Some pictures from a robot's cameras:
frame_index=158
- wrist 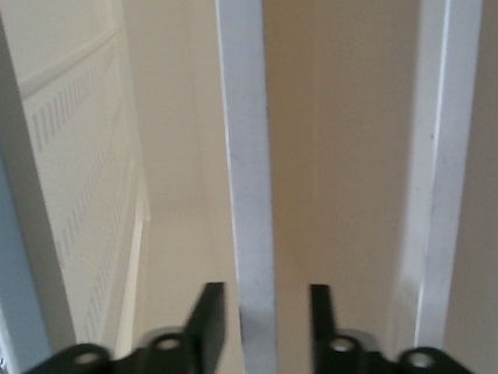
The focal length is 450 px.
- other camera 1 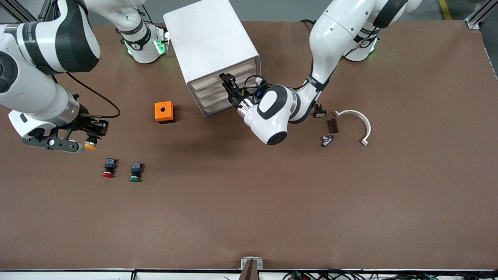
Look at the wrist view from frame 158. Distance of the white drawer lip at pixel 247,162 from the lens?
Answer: Roughly 11.5 cm from the viewpoint.
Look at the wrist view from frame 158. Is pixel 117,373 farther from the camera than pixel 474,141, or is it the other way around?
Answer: That would be pixel 474,141.
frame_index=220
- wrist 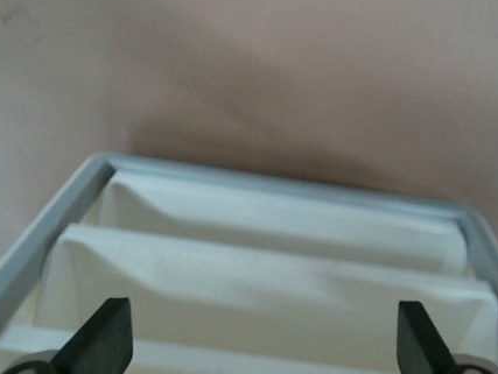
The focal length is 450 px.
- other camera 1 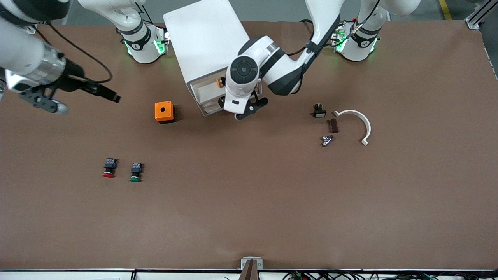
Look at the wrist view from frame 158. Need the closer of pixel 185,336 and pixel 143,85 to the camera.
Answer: Pixel 185,336 is nearer.
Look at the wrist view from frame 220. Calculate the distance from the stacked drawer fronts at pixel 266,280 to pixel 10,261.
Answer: About 13.2 cm, straight-line.
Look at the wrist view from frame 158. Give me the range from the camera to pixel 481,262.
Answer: About 21.5 cm.
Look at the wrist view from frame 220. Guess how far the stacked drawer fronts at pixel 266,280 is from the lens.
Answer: Approximately 26.2 cm.
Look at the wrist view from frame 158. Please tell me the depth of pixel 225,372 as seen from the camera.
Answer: Close to 25.3 cm.
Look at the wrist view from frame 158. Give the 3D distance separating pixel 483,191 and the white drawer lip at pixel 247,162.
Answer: My estimate is 14.4 cm.
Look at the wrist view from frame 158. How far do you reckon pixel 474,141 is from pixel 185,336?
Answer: Straight line: 15.3 cm.
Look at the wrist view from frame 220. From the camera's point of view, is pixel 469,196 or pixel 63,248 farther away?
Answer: I think pixel 469,196.
